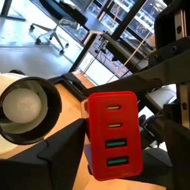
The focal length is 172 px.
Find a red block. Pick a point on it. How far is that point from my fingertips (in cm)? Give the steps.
Where the fingertips would meet: at (123, 126), depth ~ 11.0 cm
Red block: at (115, 134), depth ~ 9.0 cm
Ahead = object depth - fingertip depth = 9.0 - 11.0 = -2.0 cm
Right of the fingertips ~ -0.6 cm
Down from the fingertips ~ 0.1 cm
Straight-line distance = sqrt(ahead**2 + right**2 + down**2) = sqrt((-2.0)**2 + (-0.6)**2 + 0.1**2) = 2.1 cm
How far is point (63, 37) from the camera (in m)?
3.164
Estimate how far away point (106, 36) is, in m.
1.041
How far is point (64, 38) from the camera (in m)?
3.171
